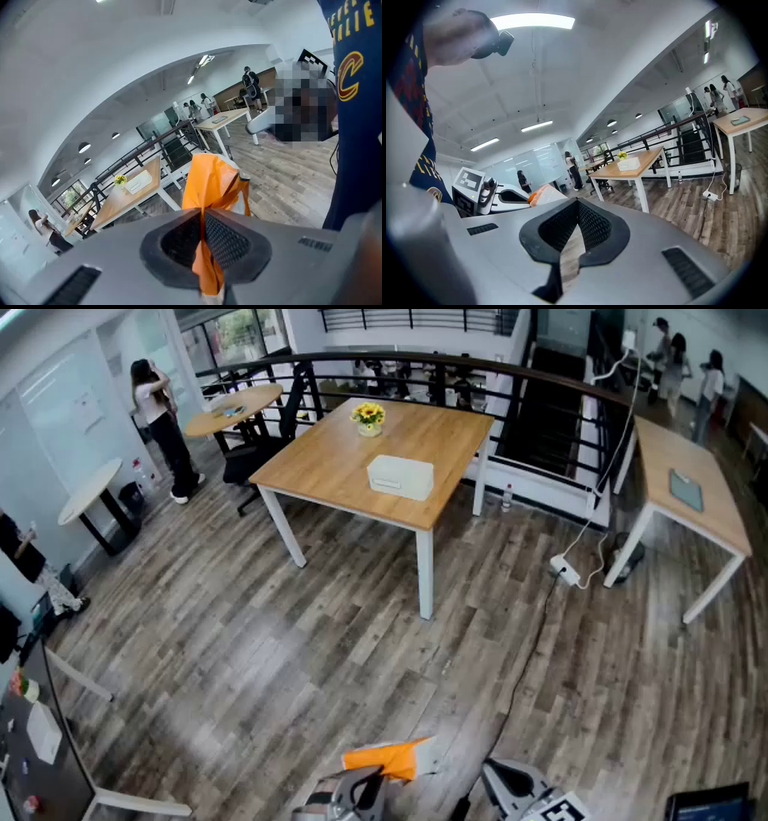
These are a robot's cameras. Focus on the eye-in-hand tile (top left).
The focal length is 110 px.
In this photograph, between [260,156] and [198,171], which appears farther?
[260,156]

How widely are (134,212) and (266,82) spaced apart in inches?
228.76

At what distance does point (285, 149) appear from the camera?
4.274ft

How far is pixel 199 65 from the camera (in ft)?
12.825

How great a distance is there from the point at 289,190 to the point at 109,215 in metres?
1.843

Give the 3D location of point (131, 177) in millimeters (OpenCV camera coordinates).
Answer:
(-881, 372, 1492)

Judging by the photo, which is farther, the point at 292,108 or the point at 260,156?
the point at 260,156

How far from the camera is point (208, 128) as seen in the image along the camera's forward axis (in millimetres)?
1733

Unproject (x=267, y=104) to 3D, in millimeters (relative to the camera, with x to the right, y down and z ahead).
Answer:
(2703, -1779, 3120)

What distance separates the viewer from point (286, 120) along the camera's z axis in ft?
0.433

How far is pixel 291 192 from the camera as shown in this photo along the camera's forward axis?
0.800 metres

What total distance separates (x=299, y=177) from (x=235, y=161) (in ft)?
3.468

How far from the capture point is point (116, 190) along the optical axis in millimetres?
1395

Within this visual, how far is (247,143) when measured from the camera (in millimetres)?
2103

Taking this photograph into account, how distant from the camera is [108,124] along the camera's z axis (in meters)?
5.950

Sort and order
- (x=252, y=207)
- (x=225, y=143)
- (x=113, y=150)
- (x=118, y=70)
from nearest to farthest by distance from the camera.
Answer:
(x=252, y=207), (x=118, y=70), (x=225, y=143), (x=113, y=150)

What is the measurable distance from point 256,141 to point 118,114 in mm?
7405

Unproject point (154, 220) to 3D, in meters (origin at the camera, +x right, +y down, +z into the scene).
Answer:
(-0.031, 0.054, 0.076)

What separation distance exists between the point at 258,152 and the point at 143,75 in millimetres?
2428

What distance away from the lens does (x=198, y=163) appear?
129mm

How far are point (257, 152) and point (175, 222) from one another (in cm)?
195.9

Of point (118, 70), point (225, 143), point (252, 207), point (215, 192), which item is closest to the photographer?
point (215, 192)

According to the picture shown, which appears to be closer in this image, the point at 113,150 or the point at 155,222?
the point at 155,222
